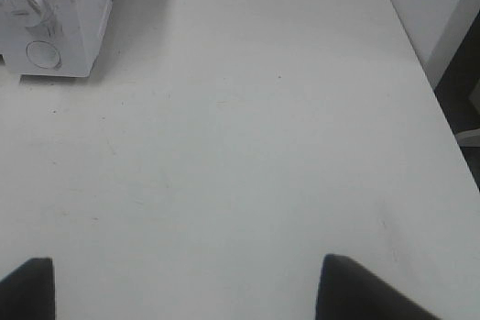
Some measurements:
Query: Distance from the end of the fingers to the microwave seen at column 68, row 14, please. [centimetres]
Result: 40.4 centimetres
